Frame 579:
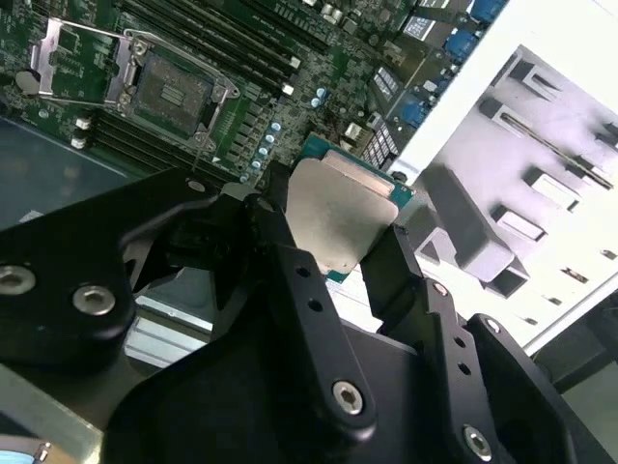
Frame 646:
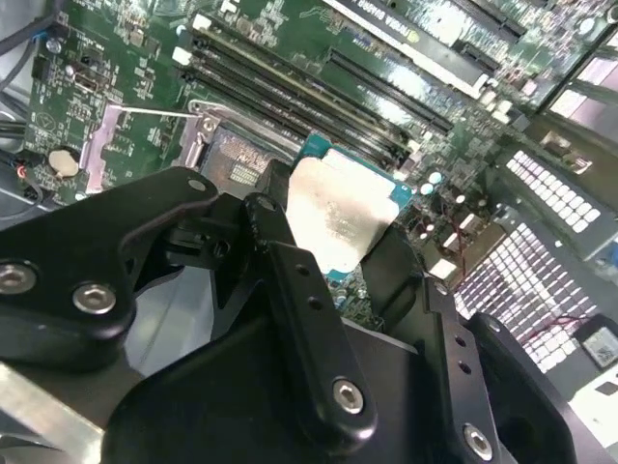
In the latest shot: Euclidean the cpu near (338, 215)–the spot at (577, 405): 12.5 cm
